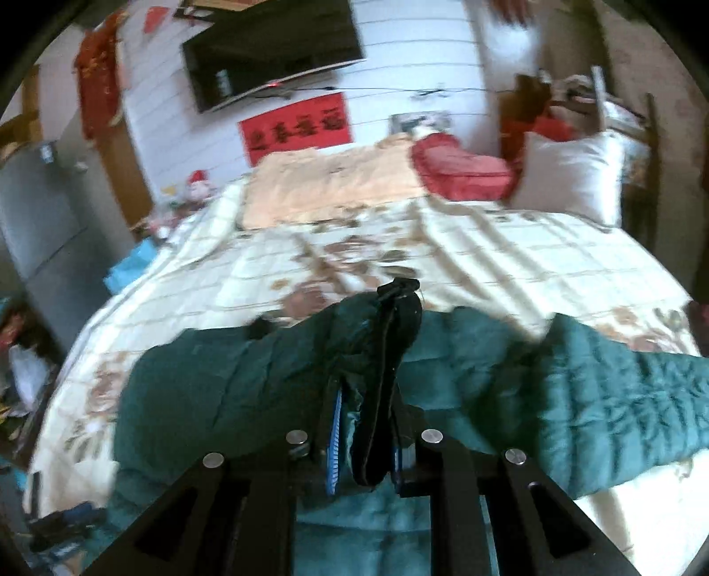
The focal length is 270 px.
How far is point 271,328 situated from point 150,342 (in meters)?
0.321

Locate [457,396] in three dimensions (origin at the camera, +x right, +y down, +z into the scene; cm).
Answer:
(8.6, 7.1, 21.7)

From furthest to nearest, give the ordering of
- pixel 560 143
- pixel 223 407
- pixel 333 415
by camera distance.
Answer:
pixel 560 143
pixel 223 407
pixel 333 415

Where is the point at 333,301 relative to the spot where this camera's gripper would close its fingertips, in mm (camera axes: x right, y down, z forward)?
(-36, -56, 277)

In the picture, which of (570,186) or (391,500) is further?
(570,186)

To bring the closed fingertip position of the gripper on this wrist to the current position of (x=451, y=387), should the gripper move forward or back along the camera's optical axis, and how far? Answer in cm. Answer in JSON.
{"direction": "forward", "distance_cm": 9.6}

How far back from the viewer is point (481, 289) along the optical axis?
34.0 cm

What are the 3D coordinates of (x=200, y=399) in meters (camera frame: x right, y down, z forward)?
(-0.157, 0.085, 0.234)

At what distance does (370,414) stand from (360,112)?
1204 mm

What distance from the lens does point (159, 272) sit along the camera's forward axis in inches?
27.27

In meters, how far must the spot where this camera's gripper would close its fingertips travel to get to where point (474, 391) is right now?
0.134

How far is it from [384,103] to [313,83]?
31.1 centimetres

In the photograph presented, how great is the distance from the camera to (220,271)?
23.20 inches

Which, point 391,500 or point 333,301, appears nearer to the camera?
point 391,500

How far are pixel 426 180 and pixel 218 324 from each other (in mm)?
757

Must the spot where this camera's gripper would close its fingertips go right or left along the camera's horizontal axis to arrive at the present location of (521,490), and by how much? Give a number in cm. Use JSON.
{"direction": "right", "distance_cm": 4.0}

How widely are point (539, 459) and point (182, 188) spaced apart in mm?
1597

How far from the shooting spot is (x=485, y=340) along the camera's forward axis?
24.5cm

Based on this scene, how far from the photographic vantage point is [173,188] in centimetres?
108.9

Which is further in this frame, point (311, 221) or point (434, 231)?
point (311, 221)

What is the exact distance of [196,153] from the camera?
990mm

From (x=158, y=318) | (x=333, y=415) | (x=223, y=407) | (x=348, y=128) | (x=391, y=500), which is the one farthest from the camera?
(x=348, y=128)

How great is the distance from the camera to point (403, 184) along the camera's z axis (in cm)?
81.1

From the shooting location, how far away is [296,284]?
466mm

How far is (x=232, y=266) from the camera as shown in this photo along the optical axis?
557mm

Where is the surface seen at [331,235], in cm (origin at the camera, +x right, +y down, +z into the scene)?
(-5.8, -17.8, 60.0)

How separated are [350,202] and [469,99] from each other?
28.88 inches
